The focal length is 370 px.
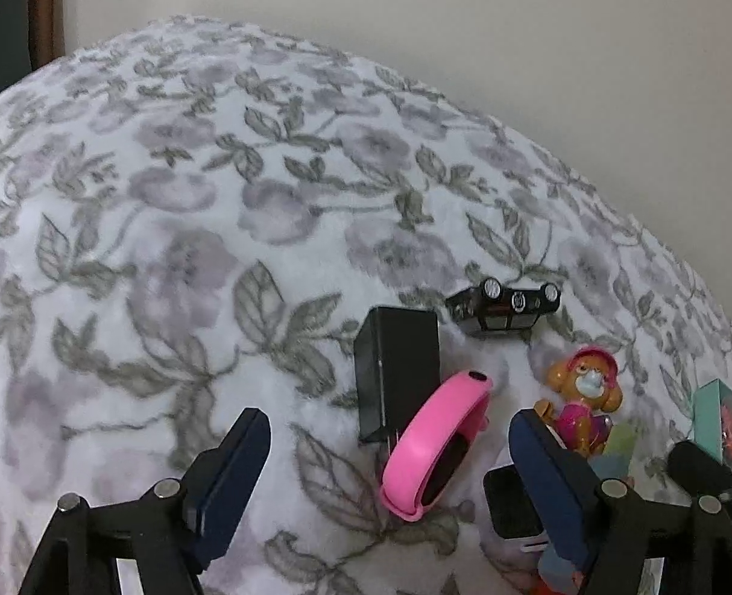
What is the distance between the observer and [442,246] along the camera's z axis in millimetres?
242

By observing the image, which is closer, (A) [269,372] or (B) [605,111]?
(A) [269,372]

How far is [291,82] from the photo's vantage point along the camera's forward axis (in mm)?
331

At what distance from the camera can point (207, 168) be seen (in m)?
0.233

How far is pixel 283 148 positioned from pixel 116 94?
21.5 centimetres

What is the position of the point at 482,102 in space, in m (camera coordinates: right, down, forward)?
(0.144, -0.250, 0.408)

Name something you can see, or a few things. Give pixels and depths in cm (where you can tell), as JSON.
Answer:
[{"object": "pink band", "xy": [437, 445]}, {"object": "flowered bed", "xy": [160, 216], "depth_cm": 19.8}]

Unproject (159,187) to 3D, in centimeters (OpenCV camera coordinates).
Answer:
(-13.9, -7.5, 21.3)

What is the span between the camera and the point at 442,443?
122 millimetres

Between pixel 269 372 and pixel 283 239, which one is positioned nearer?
pixel 269 372

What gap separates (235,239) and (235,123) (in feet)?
0.435

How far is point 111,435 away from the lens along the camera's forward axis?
5.05 inches

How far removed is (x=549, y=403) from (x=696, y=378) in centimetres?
23.1

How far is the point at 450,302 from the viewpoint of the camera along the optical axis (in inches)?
8.06

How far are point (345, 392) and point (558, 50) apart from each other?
1.426 ft

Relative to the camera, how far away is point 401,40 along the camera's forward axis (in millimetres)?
399

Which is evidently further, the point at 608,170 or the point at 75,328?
the point at 608,170

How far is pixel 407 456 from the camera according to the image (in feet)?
0.402
